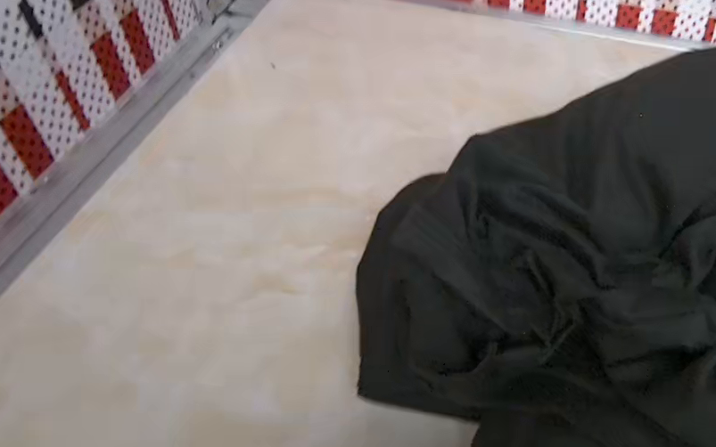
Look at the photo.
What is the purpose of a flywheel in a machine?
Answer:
A flywheel stores rotational energy and helps keep the machine's speed steady.
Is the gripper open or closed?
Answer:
The gripper is not visible in this photo, so its state cannot be determined.
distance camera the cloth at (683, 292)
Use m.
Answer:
Estimated at 0.185 meters.
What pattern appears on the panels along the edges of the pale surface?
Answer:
Red and white blocks with small dots
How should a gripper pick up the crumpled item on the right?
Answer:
Pinch a raised fold and lift gently
